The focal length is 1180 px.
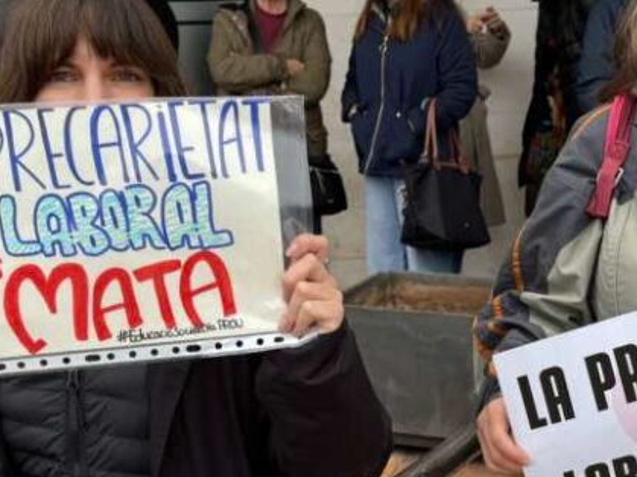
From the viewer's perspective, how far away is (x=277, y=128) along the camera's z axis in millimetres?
1493

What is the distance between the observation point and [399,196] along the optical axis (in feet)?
18.2

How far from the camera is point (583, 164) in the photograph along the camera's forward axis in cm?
164

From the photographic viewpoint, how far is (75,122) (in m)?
1.48

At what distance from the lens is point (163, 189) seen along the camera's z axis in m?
1.48

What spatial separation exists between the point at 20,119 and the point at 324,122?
17.9 ft

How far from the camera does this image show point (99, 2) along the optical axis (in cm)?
166

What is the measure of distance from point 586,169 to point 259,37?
14.6ft

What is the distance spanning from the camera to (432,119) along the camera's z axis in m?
5.28

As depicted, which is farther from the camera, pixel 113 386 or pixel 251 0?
pixel 251 0

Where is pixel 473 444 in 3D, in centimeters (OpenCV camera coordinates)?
(26, 34, 194)

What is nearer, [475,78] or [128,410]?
[128,410]

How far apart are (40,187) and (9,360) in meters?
0.22

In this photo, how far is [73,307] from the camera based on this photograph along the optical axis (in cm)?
149

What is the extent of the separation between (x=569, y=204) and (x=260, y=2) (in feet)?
14.6

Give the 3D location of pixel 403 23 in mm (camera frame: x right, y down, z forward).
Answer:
(377, -937, 5249)

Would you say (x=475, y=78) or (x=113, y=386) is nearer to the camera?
(x=113, y=386)

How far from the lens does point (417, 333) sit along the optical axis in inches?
171

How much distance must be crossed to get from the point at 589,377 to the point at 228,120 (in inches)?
22.8

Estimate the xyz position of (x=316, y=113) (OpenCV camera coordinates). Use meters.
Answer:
(0.00, -0.64, 6.17)

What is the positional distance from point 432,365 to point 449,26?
168cm
